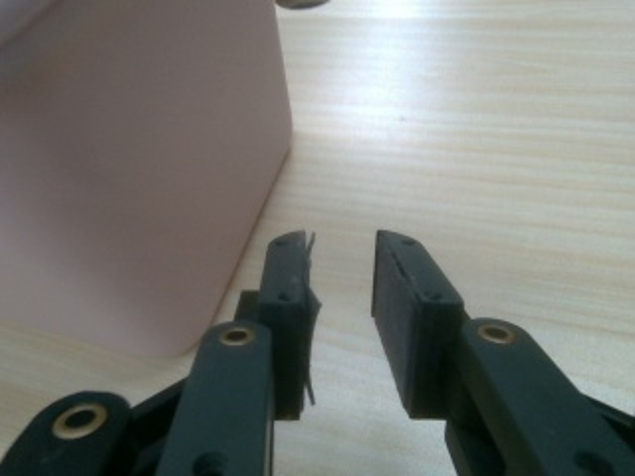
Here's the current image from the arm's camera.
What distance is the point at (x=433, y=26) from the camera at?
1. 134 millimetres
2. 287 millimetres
2
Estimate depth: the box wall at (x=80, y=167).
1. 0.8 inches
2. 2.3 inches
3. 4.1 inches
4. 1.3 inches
3
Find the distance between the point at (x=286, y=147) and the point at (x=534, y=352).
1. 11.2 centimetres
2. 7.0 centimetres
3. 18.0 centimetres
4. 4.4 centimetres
3
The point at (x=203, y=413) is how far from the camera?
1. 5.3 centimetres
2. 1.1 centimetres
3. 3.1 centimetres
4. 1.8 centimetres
1
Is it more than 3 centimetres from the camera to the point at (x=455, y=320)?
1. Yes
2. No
1
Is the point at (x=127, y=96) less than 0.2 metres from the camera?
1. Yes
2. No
1
